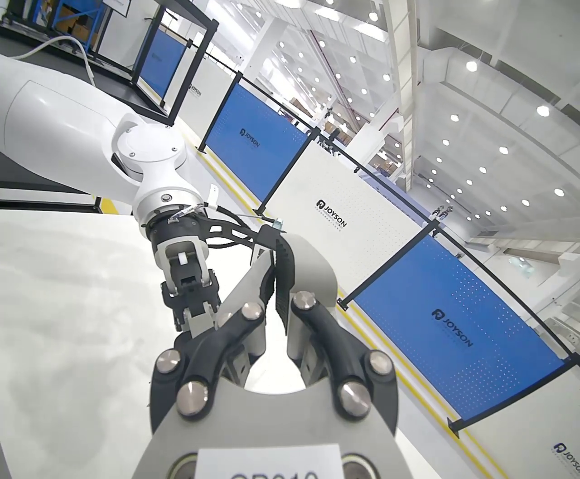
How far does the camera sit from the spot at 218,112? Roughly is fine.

1.9 m.

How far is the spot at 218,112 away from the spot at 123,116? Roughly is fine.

1.9 m.

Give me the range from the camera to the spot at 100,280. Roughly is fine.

0.3 m.

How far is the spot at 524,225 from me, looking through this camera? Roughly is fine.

4.1 m.

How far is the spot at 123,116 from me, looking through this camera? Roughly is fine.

0.3 m.

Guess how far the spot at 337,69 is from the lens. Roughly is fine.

4.1 m.

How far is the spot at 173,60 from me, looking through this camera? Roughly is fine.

1.8 m.

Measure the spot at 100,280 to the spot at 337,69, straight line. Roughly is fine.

5.0 m.

